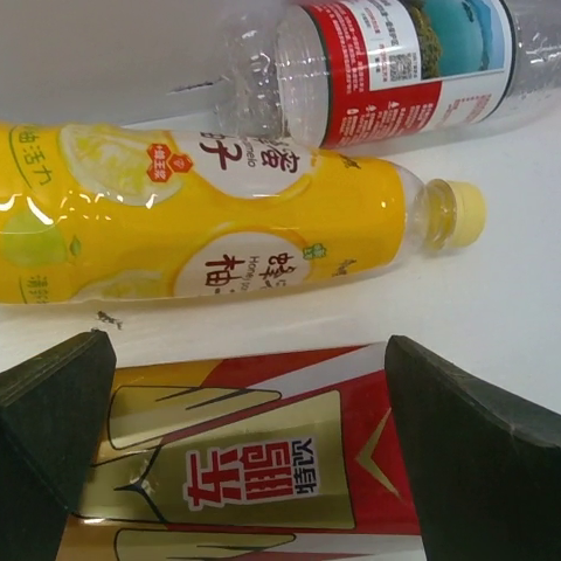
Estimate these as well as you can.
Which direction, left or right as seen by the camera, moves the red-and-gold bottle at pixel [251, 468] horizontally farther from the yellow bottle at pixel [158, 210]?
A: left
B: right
B

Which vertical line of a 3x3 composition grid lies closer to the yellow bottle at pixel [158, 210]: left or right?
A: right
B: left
B

